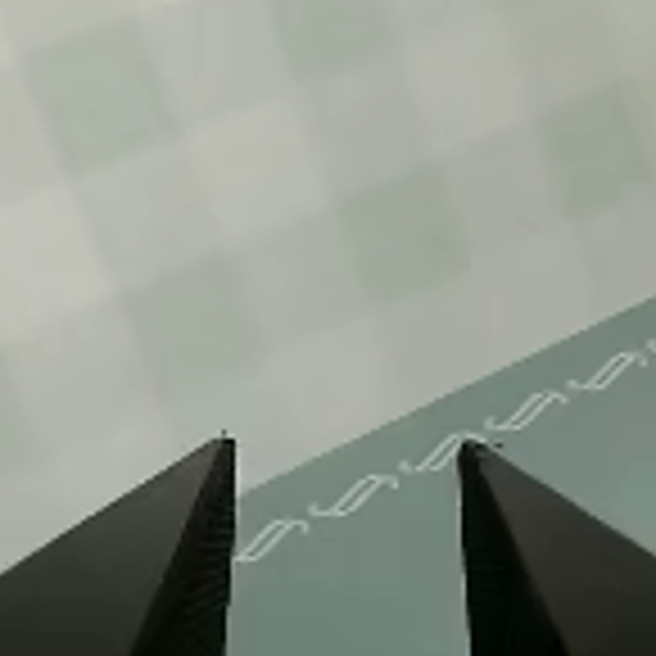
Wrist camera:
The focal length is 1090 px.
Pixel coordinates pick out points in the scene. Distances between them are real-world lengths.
Straight-line distance, the spot at pixel (508, 183) to the spot at pixel (504, 323): 49 millimeters.
A string stretched from the spot at pixel (219, 223) to the spot at pixel (432, 368) would measure 89 millimeters.
From the lens, the spot at pixel (504, 323) is about 383 millimeters away.
